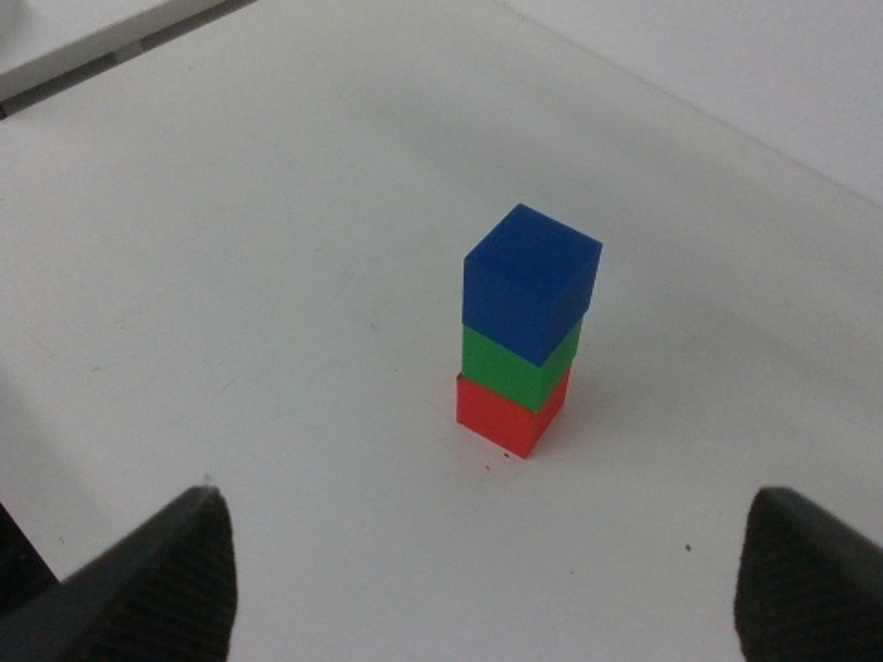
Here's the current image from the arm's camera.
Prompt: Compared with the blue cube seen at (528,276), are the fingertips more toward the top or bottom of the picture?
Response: Bottom.

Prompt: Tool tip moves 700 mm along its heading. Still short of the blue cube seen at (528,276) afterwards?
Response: No.

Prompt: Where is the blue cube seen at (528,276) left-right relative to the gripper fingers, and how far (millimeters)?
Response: Right by 36 mm.

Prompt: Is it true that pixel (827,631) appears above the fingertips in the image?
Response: No.

